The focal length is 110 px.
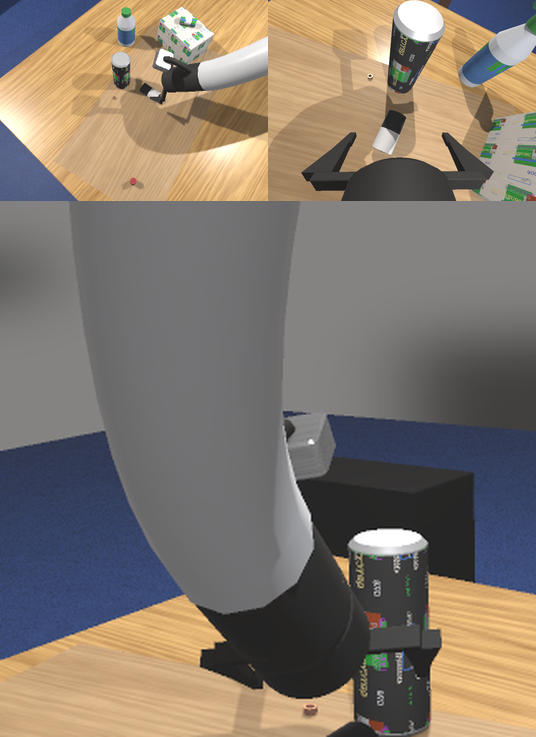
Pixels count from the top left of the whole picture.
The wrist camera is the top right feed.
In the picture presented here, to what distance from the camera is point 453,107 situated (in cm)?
23.2

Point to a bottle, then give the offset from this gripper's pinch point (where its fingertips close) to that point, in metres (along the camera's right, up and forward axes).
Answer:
[499, 54], offset (0.158, 0.111, 0.050)

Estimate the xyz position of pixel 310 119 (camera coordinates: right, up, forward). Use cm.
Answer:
(-14.9, -3.2, 18.0)

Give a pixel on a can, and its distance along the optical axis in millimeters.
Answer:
(412, 42), 103 millimeters

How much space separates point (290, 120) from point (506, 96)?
0.442 m

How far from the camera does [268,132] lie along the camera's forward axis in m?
0.165

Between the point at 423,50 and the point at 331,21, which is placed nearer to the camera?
the point at 423,50

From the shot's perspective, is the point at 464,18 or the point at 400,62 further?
the point at 464,18

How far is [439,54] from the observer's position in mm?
275

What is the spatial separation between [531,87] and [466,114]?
227 mm

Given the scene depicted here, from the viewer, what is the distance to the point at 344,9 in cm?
27.0

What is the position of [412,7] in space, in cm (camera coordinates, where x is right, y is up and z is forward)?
(1.0, 9.0, 10.7)

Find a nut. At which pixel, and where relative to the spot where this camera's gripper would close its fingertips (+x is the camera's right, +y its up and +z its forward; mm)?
(370,77), offset (-59, 82, 93)

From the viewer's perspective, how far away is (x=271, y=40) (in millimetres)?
212

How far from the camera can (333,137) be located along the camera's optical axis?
0.581 ft

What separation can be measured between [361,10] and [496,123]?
1.336 ft

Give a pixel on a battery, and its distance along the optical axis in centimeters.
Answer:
(389, 132), 16.2 centimeters

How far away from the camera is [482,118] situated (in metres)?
0.235

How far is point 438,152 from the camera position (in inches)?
7.74

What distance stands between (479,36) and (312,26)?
1.418ft

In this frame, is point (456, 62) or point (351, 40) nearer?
point (351, 40)
